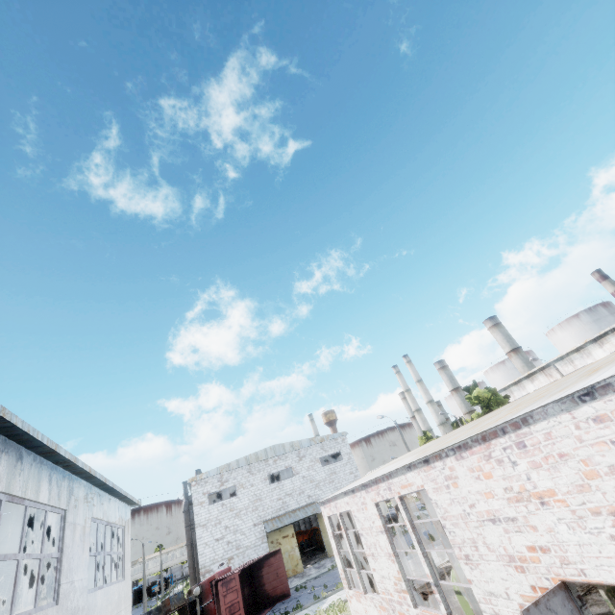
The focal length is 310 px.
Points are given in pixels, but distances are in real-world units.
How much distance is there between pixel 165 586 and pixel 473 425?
327 ft

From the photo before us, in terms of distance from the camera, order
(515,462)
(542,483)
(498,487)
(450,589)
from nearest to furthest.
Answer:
(542,483) → (515,462) → (498,487) → (450,589)

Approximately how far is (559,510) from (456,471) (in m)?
2.39

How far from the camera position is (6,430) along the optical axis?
6.11 m

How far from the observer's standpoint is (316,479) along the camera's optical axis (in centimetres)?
3541

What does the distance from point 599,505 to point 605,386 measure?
2088mm

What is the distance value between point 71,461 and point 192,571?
34.4m

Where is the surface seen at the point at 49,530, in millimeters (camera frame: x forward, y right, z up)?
(15031, -12612, -10921)

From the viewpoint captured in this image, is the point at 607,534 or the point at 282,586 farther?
the point at 282,586

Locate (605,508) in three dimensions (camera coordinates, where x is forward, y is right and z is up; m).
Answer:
(5.08, 4.93, -3.32)

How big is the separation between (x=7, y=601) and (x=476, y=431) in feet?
67.7

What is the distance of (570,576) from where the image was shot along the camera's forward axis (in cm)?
570

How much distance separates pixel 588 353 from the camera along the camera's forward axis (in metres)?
33.2

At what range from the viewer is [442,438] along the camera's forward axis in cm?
1337

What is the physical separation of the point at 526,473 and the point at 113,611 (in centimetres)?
1551

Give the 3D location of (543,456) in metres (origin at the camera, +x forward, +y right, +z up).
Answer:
(5.90, 4.53, -2.87)

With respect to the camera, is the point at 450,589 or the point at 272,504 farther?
the point at 272,504

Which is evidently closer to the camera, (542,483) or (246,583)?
(542,483)

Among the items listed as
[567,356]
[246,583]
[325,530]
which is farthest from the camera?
[567,356]

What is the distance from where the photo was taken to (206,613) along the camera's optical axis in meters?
22.9

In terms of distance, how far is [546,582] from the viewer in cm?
612

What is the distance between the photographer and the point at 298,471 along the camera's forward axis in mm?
35406

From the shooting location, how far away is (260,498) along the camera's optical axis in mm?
32938
